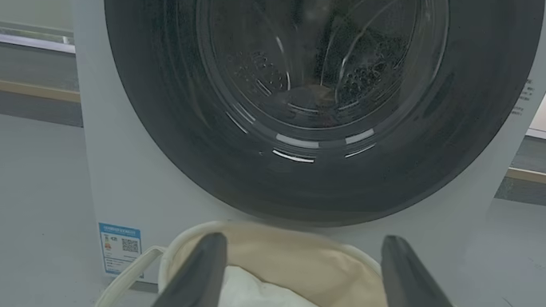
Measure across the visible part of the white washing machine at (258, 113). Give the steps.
Real size ≈ 61.0 cm
Opposite edges: (83, 113), (533, 113)
Size in the image = 533 - 83 = 450 px
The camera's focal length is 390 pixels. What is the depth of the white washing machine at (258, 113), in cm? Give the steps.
Depth = focal length * real size / size in the image = 390 * 61.0 / 450 = 52.9 cm
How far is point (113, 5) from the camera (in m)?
0.423
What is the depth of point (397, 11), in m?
0.474
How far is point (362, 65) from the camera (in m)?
0.521
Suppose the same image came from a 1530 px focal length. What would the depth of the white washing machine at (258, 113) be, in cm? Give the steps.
Depth = focal length * real size / size in the image = 1530 * 61.0 / 450 = 207.4 cm
